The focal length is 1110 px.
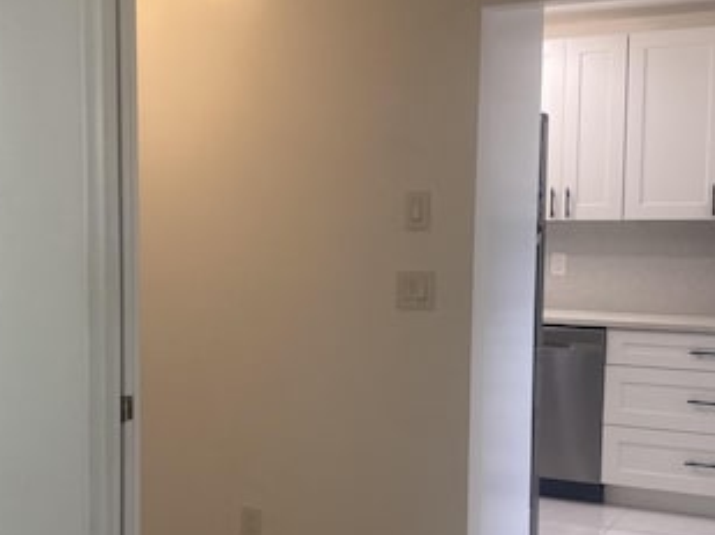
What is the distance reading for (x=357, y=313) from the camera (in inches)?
147

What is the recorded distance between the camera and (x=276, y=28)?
12.5 feet

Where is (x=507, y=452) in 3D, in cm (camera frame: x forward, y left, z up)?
(407, -54, -67)

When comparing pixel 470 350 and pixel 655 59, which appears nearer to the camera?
pixel 470 350

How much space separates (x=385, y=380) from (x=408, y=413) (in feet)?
0.43

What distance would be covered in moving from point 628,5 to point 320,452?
3.01 meters

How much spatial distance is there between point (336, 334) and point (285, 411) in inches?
13.6

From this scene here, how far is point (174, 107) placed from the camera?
3.99 m

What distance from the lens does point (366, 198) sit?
370 centimetres

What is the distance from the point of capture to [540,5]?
366 cm

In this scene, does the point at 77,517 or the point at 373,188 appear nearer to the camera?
the point at 77,517

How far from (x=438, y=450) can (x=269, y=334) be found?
0.72 meters

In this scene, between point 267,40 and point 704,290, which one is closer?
point 267,40

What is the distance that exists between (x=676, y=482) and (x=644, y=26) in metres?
2.23

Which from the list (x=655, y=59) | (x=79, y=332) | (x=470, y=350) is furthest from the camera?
(x=655, y=59)

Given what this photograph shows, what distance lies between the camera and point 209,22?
393 cm

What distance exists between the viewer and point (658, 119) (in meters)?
5.61

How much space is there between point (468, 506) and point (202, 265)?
126 centimetres

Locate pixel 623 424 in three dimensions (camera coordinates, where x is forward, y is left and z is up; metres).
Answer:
(5.46, -1.27, -0.76)

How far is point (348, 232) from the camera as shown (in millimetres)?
3733

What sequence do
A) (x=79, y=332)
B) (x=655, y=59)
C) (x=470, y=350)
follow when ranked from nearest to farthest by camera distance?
(x=79, y=332)
(x=470, y=350)
(x=655, y=59)

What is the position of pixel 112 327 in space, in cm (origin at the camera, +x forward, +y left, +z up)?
(265, 59, -15)

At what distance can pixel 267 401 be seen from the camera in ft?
12.8
